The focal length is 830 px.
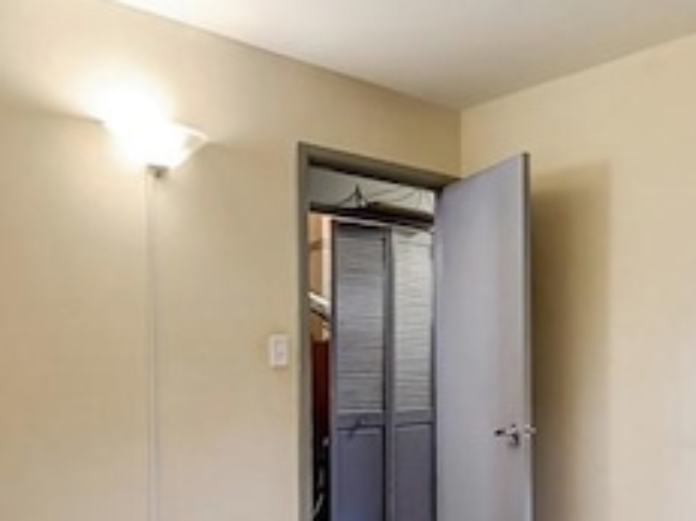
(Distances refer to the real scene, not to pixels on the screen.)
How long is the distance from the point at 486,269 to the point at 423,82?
2.89ft

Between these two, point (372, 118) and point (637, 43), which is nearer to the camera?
point (637, 43)

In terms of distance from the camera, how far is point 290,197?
3580 mm

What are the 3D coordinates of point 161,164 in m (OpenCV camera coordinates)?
(-0.60, -0.32, 3.27)

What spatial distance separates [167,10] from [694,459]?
250 centimetres

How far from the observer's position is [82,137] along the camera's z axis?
3.18 m

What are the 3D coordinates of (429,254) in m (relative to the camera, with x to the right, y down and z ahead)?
(0.56, -0.03, 5.45)

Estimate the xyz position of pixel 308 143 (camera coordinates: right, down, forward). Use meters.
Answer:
(-0.12, -0.47, 3.68)

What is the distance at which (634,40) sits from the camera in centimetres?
320

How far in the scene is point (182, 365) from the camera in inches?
128

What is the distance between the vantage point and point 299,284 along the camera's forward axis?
3.55 metres

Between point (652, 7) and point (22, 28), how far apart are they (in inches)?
81.3

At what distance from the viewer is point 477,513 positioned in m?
3.58

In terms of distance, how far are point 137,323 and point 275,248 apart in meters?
0.62

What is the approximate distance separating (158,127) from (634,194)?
1.76m

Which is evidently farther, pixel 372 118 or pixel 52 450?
pixel 372 118

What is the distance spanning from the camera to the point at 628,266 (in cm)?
326

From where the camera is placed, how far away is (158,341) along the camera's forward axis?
3.22m

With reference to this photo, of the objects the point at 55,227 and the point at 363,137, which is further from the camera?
the point at 363,137

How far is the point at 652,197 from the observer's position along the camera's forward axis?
10.4 ft

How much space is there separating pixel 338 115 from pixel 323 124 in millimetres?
95
